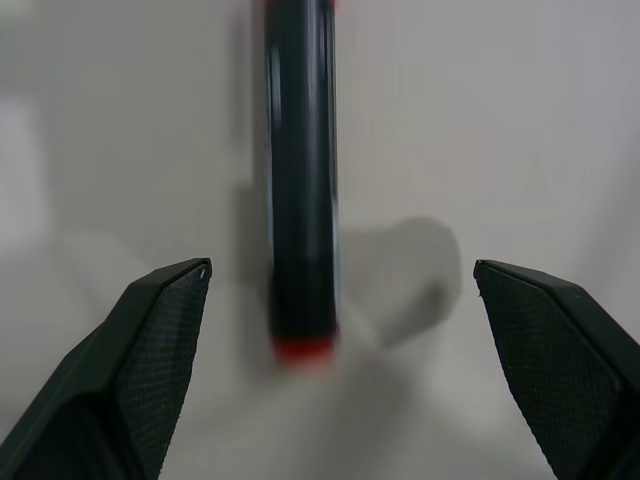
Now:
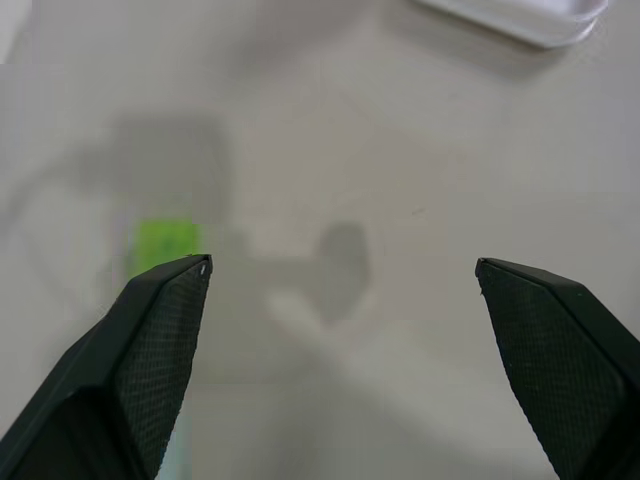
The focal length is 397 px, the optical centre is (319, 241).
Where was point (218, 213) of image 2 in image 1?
out of view
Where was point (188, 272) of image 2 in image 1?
on the gripper
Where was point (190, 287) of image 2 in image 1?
on the gripper
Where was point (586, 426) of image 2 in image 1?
on the gripper
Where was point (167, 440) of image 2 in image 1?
on the gripper
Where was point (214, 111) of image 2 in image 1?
out of view
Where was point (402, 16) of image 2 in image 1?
out of view
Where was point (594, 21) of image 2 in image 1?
out of view
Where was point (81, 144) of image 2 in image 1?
out of view
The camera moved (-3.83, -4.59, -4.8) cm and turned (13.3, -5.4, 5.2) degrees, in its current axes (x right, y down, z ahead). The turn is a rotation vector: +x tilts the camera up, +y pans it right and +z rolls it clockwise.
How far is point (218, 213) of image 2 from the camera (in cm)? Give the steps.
In image 1: out of view, so can't triangulate
Depth by eye ~ 18.7 cm
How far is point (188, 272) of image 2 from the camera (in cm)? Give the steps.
In image 1: it moves with the camera, so can't triangulate
Depth by eye ~ 8.8 cm
